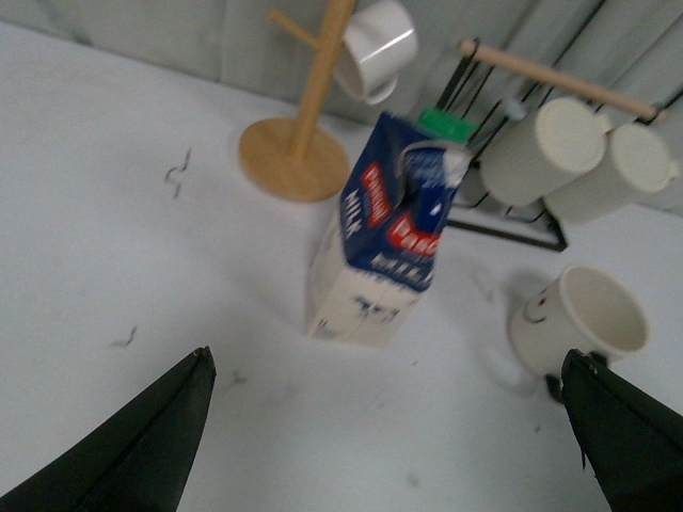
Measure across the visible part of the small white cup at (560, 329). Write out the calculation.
Physical span ~ 11.6 cm
Opposite edges: (516, 352), (631, 295)
Apparent span = sqrt((631 - 516)**2 + (352 - 295)**2) = 128 px
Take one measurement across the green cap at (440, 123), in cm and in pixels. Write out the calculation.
Physical span ~ 3.1 cm
Opposite edges: (419, 115), (470, 136)
Apparent span = sqrt((470 - 419)**2 + (136 - 115)**2) = 55 px
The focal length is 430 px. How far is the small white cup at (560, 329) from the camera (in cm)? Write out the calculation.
Depth = focal length * physical span / apparent span = 430 * 11.6 / 128 = 39.0 cm
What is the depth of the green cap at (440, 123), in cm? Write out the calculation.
Depth = focal length * physical span / apparent span = 430 * 3.1 / 55 = 24.2 cm
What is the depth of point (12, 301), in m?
0.31
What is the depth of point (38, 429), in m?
0.27
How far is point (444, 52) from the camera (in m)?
0.46
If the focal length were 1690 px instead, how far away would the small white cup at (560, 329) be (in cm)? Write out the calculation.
Depth = focal length * physical span / apparent span = 1690 * 11.6 / 128 = 153.2 cm
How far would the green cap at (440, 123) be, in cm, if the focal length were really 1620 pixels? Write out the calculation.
Depth = focal length * physical span / apparent span = 1620 * 3.1 / 55 = 91.3 cm
